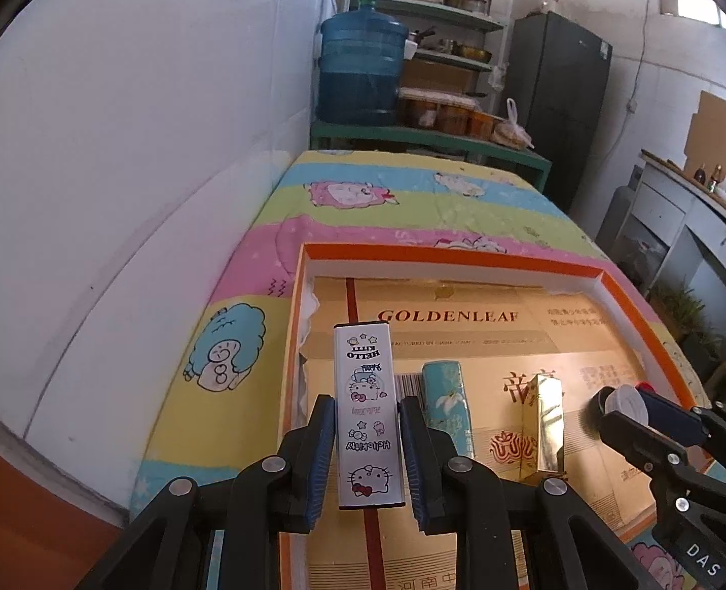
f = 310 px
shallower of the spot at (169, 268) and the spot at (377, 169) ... the spot at (169, 268)
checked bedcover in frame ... 0
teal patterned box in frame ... 1
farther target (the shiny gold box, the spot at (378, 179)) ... the spot at (378, 179)
